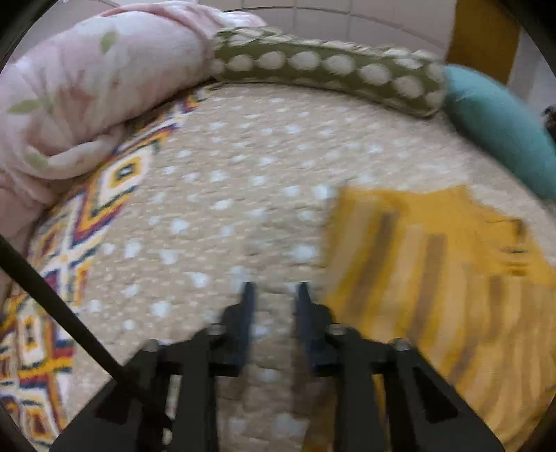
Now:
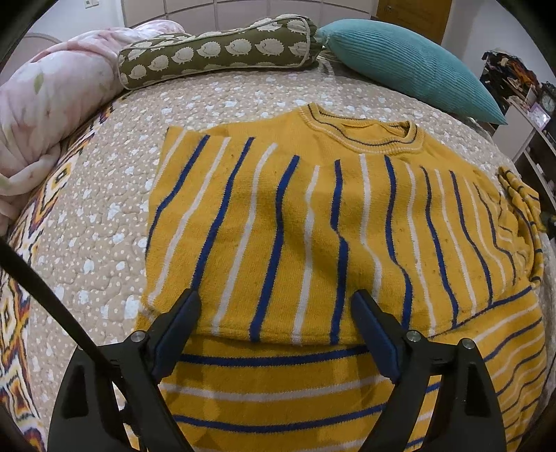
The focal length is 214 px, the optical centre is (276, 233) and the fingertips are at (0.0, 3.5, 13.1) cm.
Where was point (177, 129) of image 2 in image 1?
[361, 190]
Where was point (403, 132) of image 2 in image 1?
[519, 232]
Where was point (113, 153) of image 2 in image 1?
[218, 170]
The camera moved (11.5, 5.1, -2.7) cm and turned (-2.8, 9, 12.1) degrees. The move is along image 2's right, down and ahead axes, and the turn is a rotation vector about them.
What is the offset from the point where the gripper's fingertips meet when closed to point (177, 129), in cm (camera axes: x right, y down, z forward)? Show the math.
Same point in image 1: (361, 190)
Lens distortion: too large to triangulate
Depth ≈ 16.1 cm
Right of the camera ≈ -8.9 cm
Down from the camera ≈ -9.4 cm
Offset = (right, down, depth) - fingertips = (-8.9, -9.4, 16.1) - (0.0, 3.5, 13.1) = (-8.9, -12.9, 3.0) cm
Between the fingers? no
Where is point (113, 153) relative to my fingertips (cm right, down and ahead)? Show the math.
Same point in image 1: (218, 170)
Lens distortion: too large to triangulate
Depth ≈ 20.0 cm
Right of the camera ≈ -20.8 cm
Down from the camera ≈ -10.2 cm
Offset = (right, down, depth) - fingertips = (-20.8, -10.2, 20.0) - (0.0, 3.5, 13.1) = (-20.8, -13.7, 6.9) cm
Between the fingers? no
